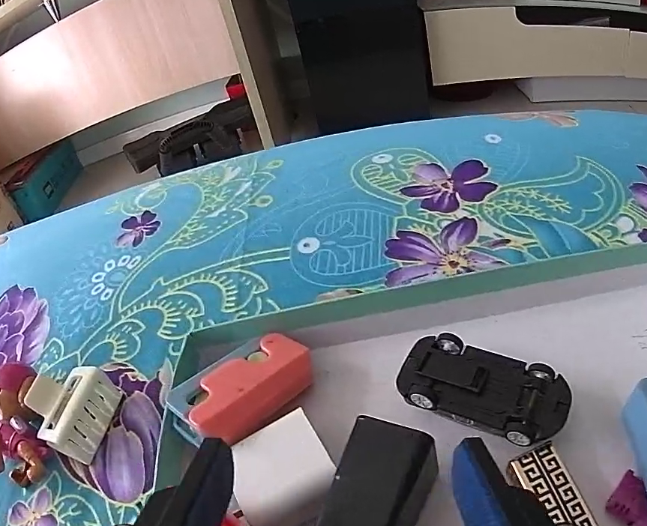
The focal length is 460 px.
Distance from the toy car located at column 483, row 387 to the boxy black charger located at column 378, row 503 (cm)? Reply in plain English.
Answer:
As the crow flies, the boxy black charger located at column 378, row 503 to the toy car located at column 483, row 387 is 6.8cm.
How far does the camera sit from the cloth-covered table located at column 311, row 234 (cm)? Reply in plain English.
Answer:
The camera's distance to the cloth-covered table located at column 311, row 234 comes out to 30.9cm.
The toy car located at column 483, row 387 vs the boxy black charger located at column 378, row 503, which is nearer the lens? Reply in plain English.
Answer:
The toy car located at column 483, row 387 and the boxy black charger located at column 378, row 503 differ in depth, and the closer of them is the boxy black charger.
What distance is the surface at column 422, row 73 from the camera at (cm)? Reply in plain English.
Answer:
The camera is separated from the surface at column 422, row 73 by 117.5cm.
